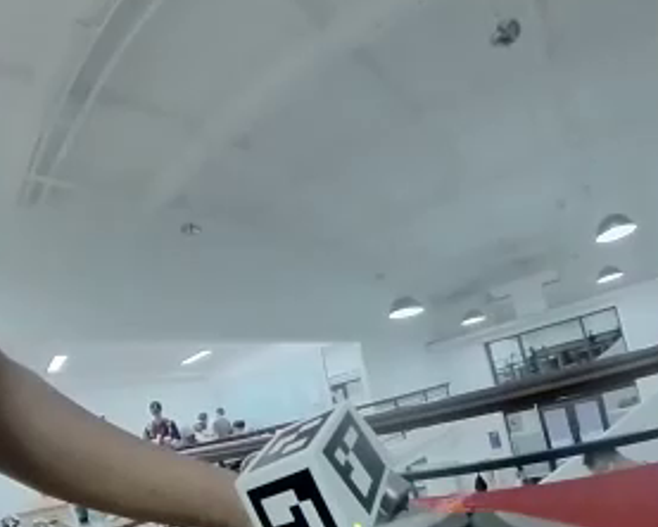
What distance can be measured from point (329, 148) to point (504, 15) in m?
2.178

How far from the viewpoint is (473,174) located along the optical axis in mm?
4509

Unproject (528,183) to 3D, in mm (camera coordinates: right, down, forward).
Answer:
(2722, -1252, 4605)

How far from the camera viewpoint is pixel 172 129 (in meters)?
3.522

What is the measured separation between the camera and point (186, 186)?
14.056 feet

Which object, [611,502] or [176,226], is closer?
[611,502]

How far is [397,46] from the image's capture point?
2.885 metres

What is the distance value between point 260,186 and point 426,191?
2.105m

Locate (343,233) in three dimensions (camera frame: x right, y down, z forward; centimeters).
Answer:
(20.2, -44.2, 553.0)

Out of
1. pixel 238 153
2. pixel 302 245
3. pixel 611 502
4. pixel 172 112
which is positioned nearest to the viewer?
pixel 611 502

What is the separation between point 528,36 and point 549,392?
3181 mm

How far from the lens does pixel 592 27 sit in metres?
2.402

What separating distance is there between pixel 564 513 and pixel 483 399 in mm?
472

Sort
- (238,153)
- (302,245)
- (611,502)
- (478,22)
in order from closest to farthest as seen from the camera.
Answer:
(611,502)
(478,22)
(238,153)
(302,245)

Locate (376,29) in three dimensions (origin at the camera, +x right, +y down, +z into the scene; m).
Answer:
(0.255, -1.866, 2.745)

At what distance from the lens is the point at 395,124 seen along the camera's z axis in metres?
3.772

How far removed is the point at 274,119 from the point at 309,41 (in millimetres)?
920

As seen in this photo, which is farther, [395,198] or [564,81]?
[395,198]

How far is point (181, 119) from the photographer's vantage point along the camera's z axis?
3.436m

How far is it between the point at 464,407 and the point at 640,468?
548mm

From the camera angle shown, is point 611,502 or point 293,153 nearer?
point 611,502

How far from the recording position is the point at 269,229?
5.271 meters

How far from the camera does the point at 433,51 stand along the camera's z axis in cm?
291.8
